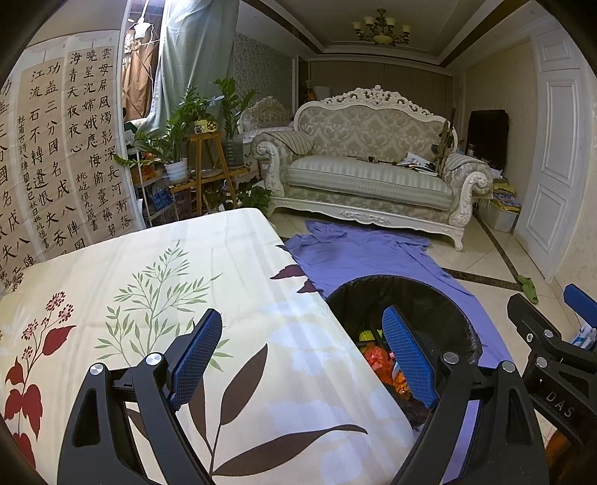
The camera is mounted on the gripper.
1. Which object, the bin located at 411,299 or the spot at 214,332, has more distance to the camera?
The bin located at 411,299.
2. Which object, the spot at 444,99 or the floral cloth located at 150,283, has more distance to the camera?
The spot at 444,99.
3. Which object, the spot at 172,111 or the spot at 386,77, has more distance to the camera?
The spot at 386,77.
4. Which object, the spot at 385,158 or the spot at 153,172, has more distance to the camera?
The spot at 385,158.
